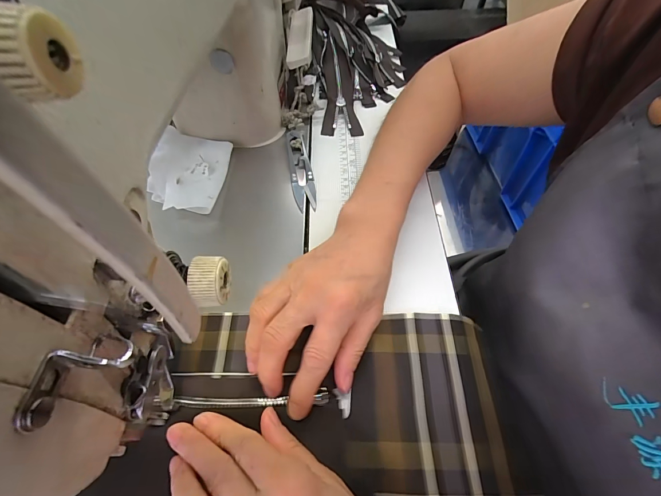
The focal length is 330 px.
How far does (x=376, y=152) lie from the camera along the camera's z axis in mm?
280

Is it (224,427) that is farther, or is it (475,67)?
(475,67)

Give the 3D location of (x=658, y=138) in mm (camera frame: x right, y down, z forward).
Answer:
(180, -60, 179)

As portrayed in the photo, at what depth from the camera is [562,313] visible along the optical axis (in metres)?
0.20

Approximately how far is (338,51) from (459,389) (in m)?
0.40

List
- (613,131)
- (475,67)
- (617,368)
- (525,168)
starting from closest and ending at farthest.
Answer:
(617,368), (613,131), (475,67), (525,168)

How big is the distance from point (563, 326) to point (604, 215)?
7.0 cm

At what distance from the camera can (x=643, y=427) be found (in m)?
0.16

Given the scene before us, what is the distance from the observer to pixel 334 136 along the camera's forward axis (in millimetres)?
369

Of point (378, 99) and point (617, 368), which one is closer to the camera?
point (617, 368)

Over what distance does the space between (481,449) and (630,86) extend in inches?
9.39

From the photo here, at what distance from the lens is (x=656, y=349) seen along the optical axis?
167 mm

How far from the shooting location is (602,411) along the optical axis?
0.17 meters

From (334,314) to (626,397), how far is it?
0.15 m

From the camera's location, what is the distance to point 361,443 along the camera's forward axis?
0.673 ft

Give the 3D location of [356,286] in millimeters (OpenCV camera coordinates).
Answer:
(17, 24, 209)

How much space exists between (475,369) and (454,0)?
2595 millimetres

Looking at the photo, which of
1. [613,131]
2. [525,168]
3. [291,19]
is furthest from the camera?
[525,168]

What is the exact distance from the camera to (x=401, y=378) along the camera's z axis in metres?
0.23

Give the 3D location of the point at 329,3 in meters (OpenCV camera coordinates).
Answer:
(-0.002, -0.353, 0.472)

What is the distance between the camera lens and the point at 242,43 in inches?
10.98

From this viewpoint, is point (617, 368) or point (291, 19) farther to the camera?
point (291, 19)

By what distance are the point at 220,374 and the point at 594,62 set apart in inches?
12.69
